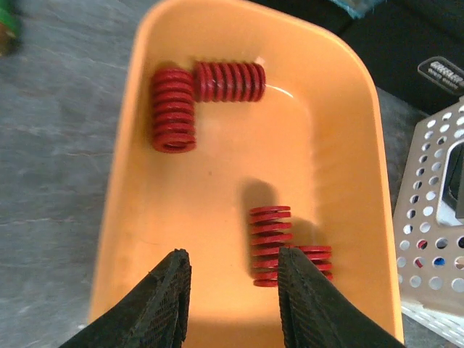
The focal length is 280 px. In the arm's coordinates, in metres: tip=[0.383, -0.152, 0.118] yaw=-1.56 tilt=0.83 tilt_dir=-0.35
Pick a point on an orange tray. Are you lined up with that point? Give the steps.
Orange tray: pixel (330, 138)
Going straight down, the gripper lands at: (184, 274)
Gap right in the image: about 0.111 m
Gap up in the image: about 0.106 m
Image right, in the arm's axes = (cos(yaw), sin(yaw)) = (cos(-1.56), sin(-1.56)) = (0.011, -1.000)
Image up, in the arm's axes = (-sin(yaw), cos(yaw)) = (1.000, 0.011)
Move = gap right * image right + gap up * image up = 0.111 * (0.011, -1.000) + 0.106 * (1.000, 0.011) = (0.107, -0.110) m
New position = tip + move = (0.383, -0.152) + (0.107, -0.110) = (0.490, -0.262) m
Length of the move = sqrt(0.107^2 + (-0.110)^2) = 0.153 m
Lined up (within 0.02 m)? 0.153 >= 0.02, so no
